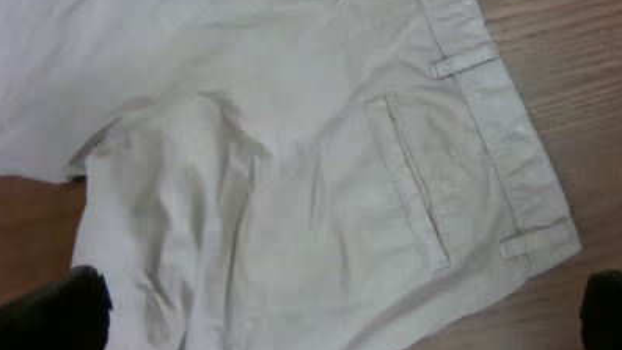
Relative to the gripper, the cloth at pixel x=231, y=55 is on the left.
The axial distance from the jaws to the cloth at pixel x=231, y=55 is 15 inches.
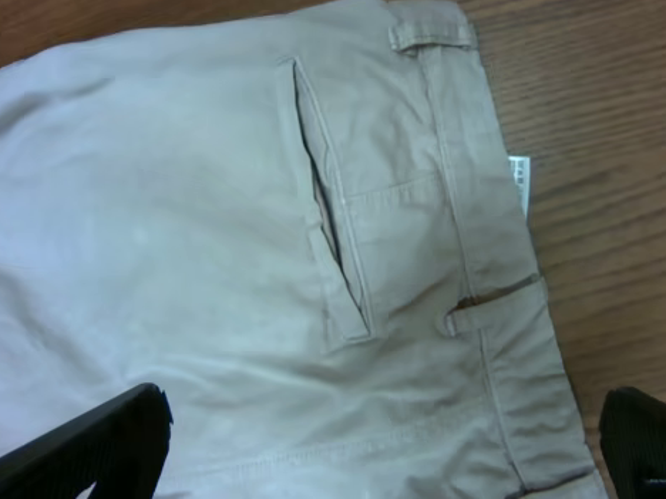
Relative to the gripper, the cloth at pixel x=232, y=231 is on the left.
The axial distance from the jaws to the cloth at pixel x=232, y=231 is 7 inches.
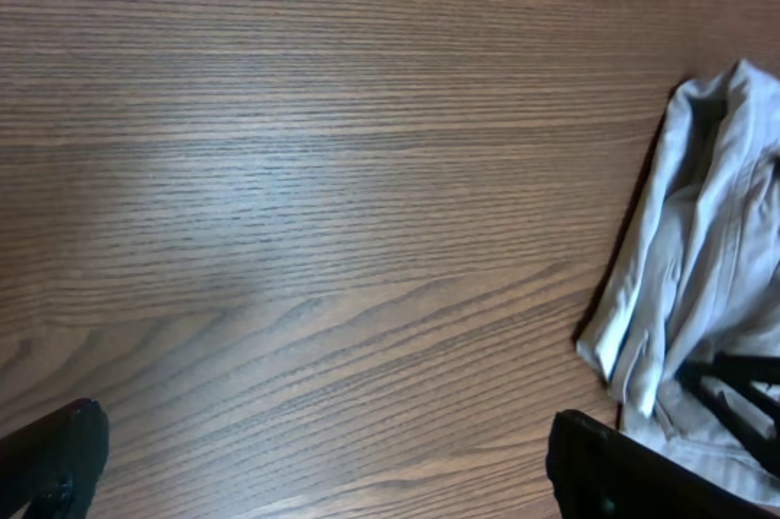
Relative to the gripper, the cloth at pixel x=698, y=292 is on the right.
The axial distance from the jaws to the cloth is 9 inches.
